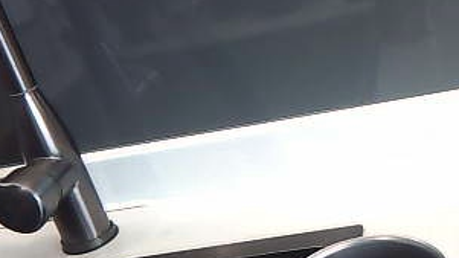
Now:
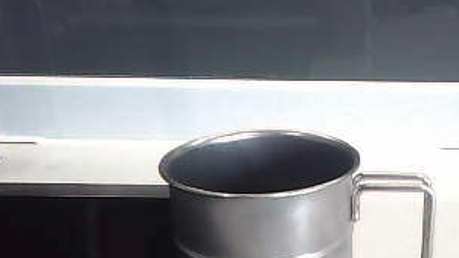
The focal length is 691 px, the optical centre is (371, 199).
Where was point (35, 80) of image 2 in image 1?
[132, 148]
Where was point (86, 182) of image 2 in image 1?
[197, 245]
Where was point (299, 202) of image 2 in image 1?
out of view
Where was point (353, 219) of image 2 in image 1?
out of view
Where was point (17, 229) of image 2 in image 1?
out of view
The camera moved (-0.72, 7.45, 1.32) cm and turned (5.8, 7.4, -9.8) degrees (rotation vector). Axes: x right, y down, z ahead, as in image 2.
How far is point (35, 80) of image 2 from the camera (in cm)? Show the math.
Match in image 1: (132, 148)
Lens distortion: small
With the camera's turn undone = (132, 148) rotated by (-5.8, -7.4, 9.8) degrees = (36, 167)
Disparity in y = 167 - 80 = 87 px
Pixels from centre = 167 - 199 = -32 px
Depth = (focal length × move down - pixels from centre × move ahead) / disparity = (691 × 7.45 - (-32) × 1.32) / 87 = (5147.95 - (-42.24)) / 87 = 5190.19 / 87 = 59.7 cm
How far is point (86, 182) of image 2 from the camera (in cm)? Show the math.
Match in image 1: (197, 245)
Lens distortion: small
With the camera's turn undone = (197, 245) rotated by (-5.8, -7.4, 9.8) degrees = (85, 279)
Disparity in y = 279 - 182 = 97 px
Pixels from centre = 279 - 199 = 80 px
Depth = (focal length × move down - pixels from centre × move ahead) / disparity = (691 × 7.45 - 80 × 1.32) / 97 = (5147.95 - 105.6) / 97 = 5042.35 / 97 = 52.0 cm
